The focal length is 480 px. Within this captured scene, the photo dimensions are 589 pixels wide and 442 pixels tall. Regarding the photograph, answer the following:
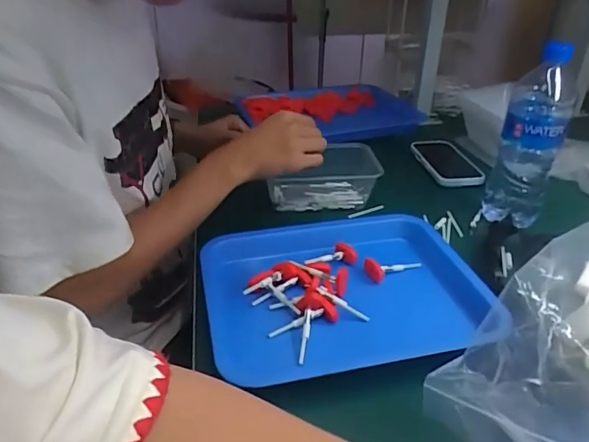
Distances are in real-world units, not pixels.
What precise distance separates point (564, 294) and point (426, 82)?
2.264 ft

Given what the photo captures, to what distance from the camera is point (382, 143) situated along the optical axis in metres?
0.92

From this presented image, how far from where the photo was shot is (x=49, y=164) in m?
0.42

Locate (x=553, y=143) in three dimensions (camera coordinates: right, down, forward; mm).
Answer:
(312, -93, 578)

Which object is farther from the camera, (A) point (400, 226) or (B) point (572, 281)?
(A) point (400, 226)

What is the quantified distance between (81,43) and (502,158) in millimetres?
528

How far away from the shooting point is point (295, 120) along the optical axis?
24.46 inches

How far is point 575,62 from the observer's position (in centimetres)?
94.4

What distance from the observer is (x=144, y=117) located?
0.56 m

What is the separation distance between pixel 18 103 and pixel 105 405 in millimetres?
282

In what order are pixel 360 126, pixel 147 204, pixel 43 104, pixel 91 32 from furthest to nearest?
pixel 360 126
pixel 147 204
pixel 91 32
pixel 43 104

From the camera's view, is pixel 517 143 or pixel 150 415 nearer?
pixel 150 415

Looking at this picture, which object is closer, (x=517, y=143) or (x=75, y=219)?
(x=75, y=219)

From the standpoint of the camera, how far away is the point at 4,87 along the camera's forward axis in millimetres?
387

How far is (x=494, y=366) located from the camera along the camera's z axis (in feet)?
1.13

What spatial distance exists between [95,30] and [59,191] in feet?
0.57

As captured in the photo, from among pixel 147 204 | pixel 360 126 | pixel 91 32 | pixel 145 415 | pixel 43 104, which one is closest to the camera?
pixel 145 415

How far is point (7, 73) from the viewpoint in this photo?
38.5 centimetres

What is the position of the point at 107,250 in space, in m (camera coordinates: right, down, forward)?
(-0.181, 0.029, 0.463)

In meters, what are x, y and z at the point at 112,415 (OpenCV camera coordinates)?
(-0.089, 0.095, 0.233)

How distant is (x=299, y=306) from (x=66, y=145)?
27.0 cm

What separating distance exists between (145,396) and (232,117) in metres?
0.63

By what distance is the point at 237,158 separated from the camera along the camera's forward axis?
1.907ft
